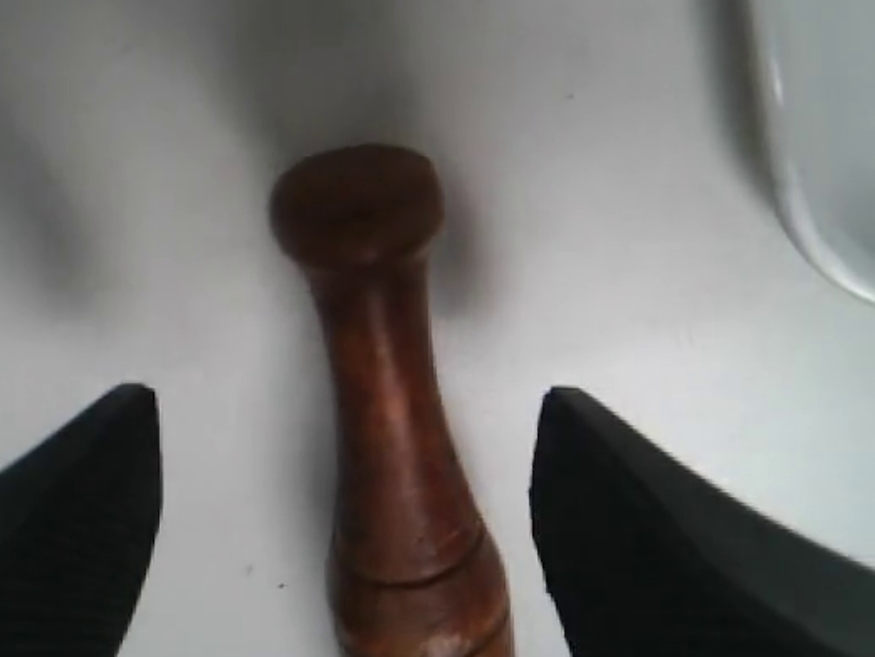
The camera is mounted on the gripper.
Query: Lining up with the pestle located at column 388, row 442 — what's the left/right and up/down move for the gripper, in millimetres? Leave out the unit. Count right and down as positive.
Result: (+6, -5)
